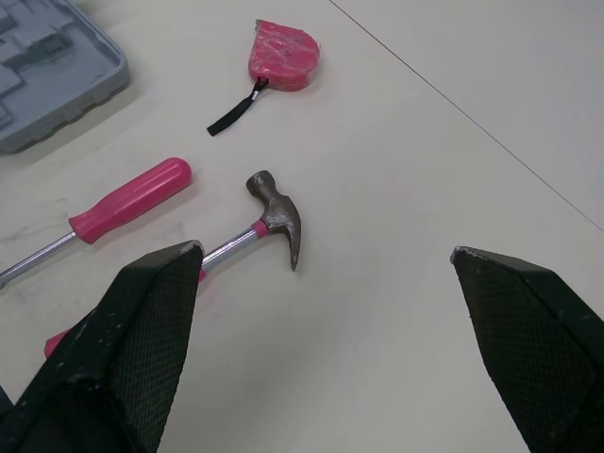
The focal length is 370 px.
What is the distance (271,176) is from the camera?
0.875 feet

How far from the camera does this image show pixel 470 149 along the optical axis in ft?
1.030

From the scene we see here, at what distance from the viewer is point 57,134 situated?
0.274 meters

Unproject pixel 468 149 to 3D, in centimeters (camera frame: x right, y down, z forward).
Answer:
(14.0, -6.6, 31.4)

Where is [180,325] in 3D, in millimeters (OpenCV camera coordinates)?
(-28, 22, 83)

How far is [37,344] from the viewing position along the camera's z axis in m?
0.223

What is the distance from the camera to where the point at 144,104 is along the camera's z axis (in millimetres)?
292

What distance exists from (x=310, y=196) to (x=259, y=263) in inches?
2.54

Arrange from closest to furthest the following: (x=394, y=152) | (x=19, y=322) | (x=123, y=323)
(x=123, y=323) < (x=19, y=322) < (x=394, y=152)

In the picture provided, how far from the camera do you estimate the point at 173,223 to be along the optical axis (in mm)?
260

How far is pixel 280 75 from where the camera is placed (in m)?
0.302

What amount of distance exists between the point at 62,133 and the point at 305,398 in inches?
10.21

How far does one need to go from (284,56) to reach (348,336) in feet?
0.756

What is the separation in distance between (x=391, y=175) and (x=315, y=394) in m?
0.171

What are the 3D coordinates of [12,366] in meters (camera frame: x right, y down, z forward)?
(-0.175, 0.084, 0.218)

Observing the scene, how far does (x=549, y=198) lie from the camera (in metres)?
0.305

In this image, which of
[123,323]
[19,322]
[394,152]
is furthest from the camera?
[394,152]

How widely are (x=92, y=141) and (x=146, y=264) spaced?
248 mm

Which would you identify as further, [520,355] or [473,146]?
[473,146]

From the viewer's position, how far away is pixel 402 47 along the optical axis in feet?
1.142

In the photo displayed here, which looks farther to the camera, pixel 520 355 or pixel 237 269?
pixel 237 269

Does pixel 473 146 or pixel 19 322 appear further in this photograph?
pixel 473 146

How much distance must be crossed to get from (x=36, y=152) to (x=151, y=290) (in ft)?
0.886
